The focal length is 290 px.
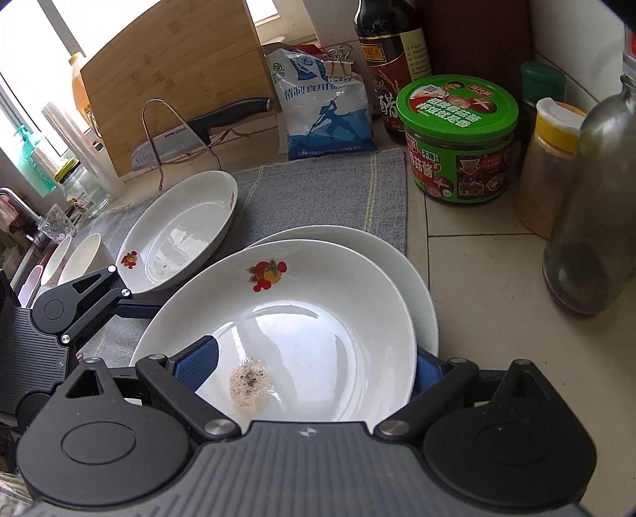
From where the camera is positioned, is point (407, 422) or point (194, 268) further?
point (194, 268)

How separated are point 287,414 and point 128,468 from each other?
11.6 centimetres

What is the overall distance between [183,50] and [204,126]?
5.10 inches

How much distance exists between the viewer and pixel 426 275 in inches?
8.03

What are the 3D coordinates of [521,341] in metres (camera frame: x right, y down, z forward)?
(0.138, 0.044, 0.150)

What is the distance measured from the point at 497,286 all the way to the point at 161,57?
0.51 meters

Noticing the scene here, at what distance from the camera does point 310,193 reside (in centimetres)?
30.1

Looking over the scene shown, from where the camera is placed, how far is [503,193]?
0.710 ft

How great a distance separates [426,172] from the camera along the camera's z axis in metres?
0.22

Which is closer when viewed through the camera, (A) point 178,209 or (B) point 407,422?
(B) point 407,422

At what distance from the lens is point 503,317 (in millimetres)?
164

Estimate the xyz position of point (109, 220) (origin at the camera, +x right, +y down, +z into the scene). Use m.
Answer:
(-0.404, -0.107, 0.499)

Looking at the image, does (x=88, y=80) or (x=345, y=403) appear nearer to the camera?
(x=345, y=403)

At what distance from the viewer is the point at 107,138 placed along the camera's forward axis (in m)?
0.43

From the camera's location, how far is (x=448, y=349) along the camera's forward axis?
16.8 centimetres

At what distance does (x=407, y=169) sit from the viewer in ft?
0.90

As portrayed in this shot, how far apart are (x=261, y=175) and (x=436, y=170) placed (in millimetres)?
223
